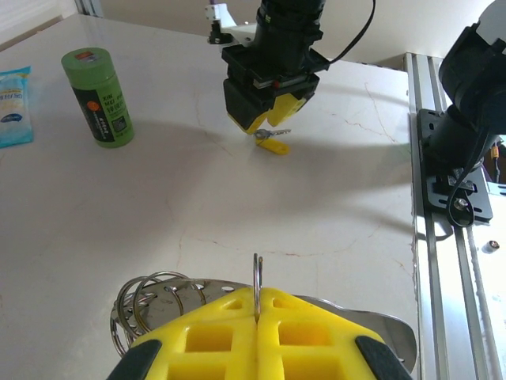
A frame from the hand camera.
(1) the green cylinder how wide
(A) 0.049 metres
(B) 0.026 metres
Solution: A
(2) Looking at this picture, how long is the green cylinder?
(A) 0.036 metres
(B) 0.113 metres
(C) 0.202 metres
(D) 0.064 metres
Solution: B
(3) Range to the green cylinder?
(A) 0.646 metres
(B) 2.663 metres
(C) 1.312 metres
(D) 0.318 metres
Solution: D
